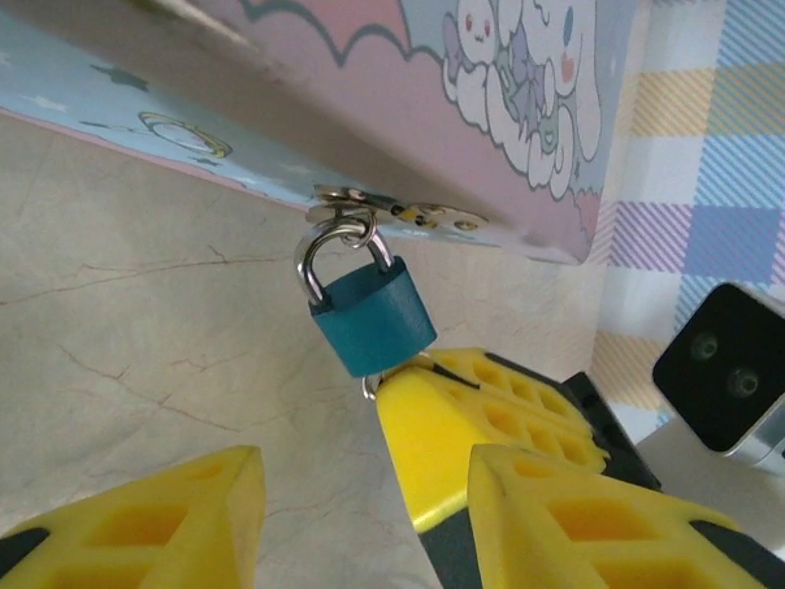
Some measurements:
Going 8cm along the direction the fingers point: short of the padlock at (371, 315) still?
no
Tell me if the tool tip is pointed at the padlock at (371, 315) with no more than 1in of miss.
yes
